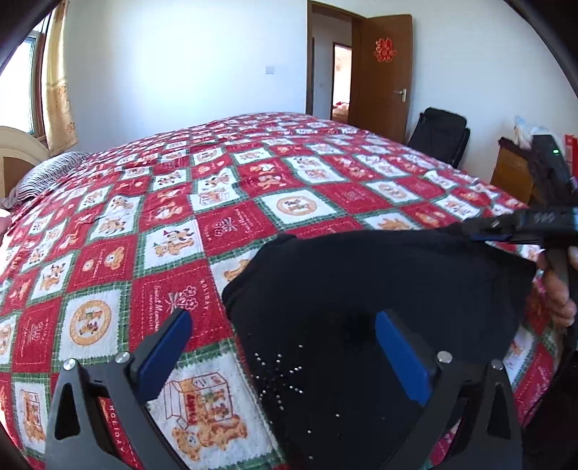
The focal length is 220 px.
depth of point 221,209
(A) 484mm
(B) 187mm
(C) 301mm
(C)
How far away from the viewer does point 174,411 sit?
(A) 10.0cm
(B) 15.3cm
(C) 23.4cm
(A)
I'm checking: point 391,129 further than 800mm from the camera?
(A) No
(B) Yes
(B)
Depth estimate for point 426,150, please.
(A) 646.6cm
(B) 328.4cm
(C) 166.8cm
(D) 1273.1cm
(C)
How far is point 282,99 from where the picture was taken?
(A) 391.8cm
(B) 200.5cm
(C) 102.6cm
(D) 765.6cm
(B)
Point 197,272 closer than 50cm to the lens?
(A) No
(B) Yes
(B)
